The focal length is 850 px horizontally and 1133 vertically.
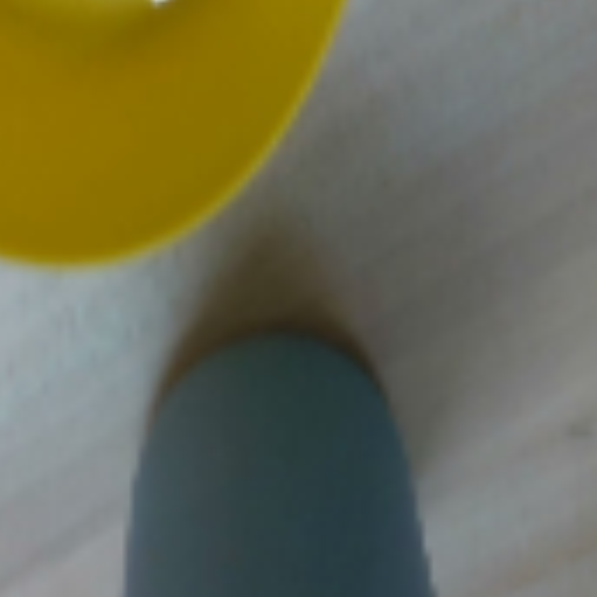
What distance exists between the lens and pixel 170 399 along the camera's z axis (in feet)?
0.696

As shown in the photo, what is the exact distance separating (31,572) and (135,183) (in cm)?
12.0

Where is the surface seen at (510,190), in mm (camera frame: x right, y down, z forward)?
(51, -19, 212)

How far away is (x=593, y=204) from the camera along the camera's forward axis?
0.704ft

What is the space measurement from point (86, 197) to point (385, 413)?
89 mm

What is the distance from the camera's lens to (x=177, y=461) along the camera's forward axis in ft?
0.635

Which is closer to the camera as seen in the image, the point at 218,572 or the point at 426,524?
the point at 218,572

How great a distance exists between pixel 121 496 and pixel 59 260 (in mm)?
91

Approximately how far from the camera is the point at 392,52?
7.79 inches

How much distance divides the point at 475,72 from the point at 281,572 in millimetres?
97

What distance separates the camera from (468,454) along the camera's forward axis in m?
0.241

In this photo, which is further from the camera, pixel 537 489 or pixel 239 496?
pixel 537 489

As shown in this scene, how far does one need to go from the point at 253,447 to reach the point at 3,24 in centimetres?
8.5

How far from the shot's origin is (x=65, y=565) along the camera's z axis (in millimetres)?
248

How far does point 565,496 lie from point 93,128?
15.5 centimetres

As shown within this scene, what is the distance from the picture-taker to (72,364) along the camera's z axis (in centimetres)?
22.3

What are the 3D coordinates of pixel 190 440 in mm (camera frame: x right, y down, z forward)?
(-25, 25, 195)

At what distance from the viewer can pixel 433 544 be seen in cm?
25.2

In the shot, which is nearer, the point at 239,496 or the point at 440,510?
the point at 239,496

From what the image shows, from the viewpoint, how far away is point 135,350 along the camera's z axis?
22.2 cm

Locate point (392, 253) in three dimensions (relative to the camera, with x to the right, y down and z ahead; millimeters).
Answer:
(23, -8, 216)
